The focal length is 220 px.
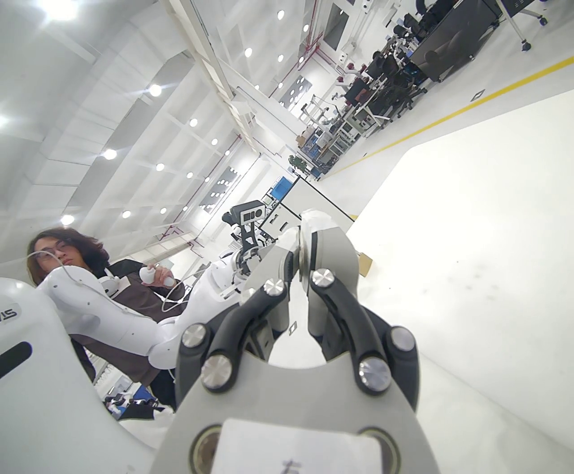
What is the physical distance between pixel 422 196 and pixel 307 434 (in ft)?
1.70

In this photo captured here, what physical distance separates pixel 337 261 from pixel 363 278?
0.41 meters

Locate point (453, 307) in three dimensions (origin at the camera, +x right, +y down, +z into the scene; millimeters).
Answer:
(197, 98, 258)

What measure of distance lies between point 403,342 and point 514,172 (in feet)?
1.25

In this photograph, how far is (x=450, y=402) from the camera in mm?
201

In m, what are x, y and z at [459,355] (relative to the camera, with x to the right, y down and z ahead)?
(0.178, 0.136, 0.220)

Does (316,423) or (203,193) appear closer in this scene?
(316,423)

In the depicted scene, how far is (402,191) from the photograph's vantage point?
56.4 centimetres

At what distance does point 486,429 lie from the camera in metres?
0.16

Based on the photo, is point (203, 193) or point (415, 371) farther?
point (203, 193)

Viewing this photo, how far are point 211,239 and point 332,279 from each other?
6.19m

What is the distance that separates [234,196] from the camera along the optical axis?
6116mm

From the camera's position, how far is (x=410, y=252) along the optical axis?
389 mm

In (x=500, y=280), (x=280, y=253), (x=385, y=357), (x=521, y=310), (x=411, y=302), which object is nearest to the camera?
(x=385, y=357)

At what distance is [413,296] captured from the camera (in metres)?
0.32

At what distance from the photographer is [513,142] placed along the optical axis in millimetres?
327

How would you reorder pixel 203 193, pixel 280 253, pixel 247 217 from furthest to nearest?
pixel 203 193, pixel 247 217, pixel 280 253

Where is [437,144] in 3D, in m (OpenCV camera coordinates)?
(0.376, -0.213, 0.547)

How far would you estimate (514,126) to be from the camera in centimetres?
34.9

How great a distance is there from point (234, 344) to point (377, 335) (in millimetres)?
46

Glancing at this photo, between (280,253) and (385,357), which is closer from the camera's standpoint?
(385,357)

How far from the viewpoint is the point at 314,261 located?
102 mm

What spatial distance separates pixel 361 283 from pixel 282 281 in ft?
1.36
